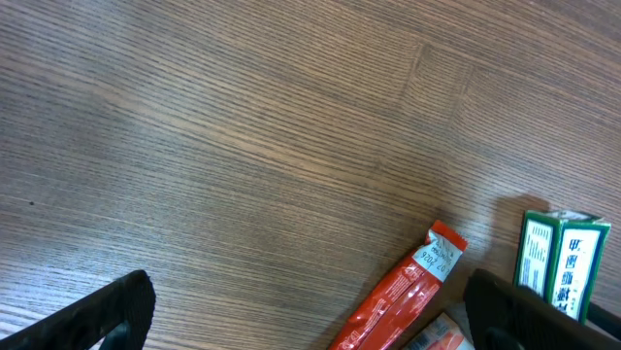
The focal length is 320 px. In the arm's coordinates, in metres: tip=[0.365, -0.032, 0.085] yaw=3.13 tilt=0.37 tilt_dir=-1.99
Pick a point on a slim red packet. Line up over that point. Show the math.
Slim red packet: pixel (389, 310)
Where the gripper would land: (286, 211)
Error right in the image ≈ 0.064 m
Error up in the image ≈ -0.062 m
Image right, in the arm's axes = (cos(yaw), sin(yaw)) = (cos(3.13), sin(3.13)) = (-1.000, 0.012)
Image up, in the arm's axes = (-sin(yaw), cos(yaw)) = (-0.012, -1.000)
Move = error right × image right + error up × image up = 0.064 × (-1.000, 0.012) + (-0.062) × (-0.012, -1.000) = (-0.063, 0.063) m
Target = tip + move = (0.365, -0.032) + (-0.063, 0.063) = (0.302, 0.031) m
Length of the move = √((-0.063)² + 0.063²) = 0.089 m
Lined up before the move (within 0.02 m)? 0.089 ≥ 0.02, so no
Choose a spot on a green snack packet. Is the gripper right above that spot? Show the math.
Green snack packet: pixel (564, 233)
Where the gripper would land: (286, 211)
Error right in the image ≈ 0.161 m
Error up in the image ≈ -0.010 m
Image right, in the arm's axes = (cos(yaw), sin(yaw)) = (cos(3.13), sin(3.13)) = (-1.000, 0.012)
Image up, in the arm's axes = (-sin(yaw), cos(yaw)) = (-0.012, -1.000)
Move = error right × image right + error up × image up = 0.161 × (-1.000, 0.012) + (-0.010) × (-0.012, -1.000) = (-0.161, 0.012) m
Target = tip + move = (0.365, -0.032) + (-0.161, 0.012) = (0.204, -0.020) m
Length of the move = √((-0.161)² + 0.012²) = 0.161 m
Lined up (within 0.02 m)? 0.161 ≥ 0.02, so no
